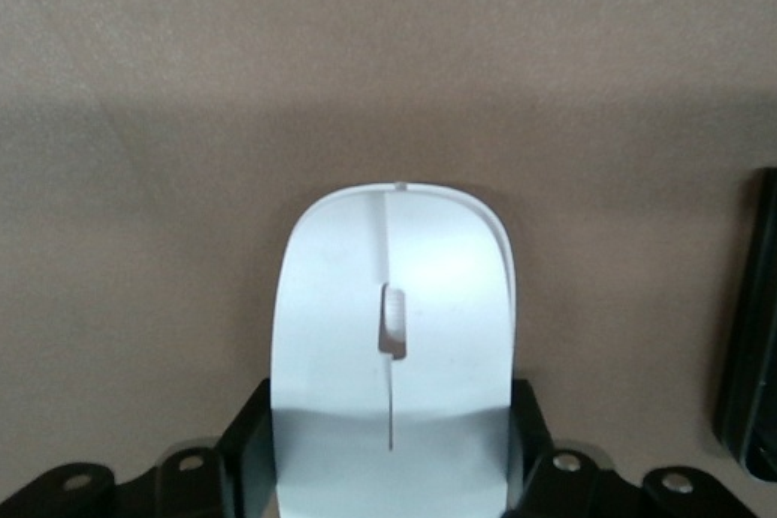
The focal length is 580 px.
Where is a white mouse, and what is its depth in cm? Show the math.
Position in the image: (391, 365)
Edges: (271, 373), (510, 373)
Size in the image = 510 − 271 = 239 px
Actual size ≈ 5.8 cm
Distance from the camera = focal length × actual size / size in the image = 580 × 5.8 / 239 = 14.1 cm
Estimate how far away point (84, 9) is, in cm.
13.6
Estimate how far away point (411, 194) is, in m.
0.137
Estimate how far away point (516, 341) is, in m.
0.154
